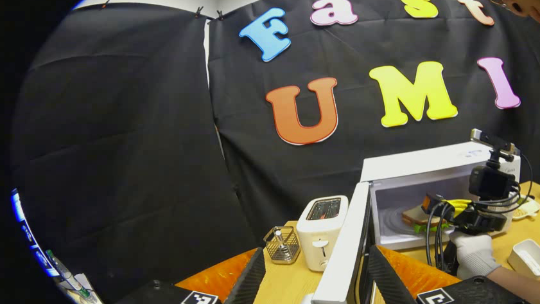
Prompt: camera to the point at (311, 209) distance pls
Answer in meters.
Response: As far as I can tell, the point at (311, 209) is 0.536m from the camera.

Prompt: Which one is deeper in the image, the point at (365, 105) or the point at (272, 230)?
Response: Of the point at (272, 230) and the point at (365, 105), the one with the larger depth is the point at (365, 105).

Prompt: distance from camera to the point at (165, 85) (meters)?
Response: As far as I can tell, the point at (165, 85) is 0.794m from the camera.

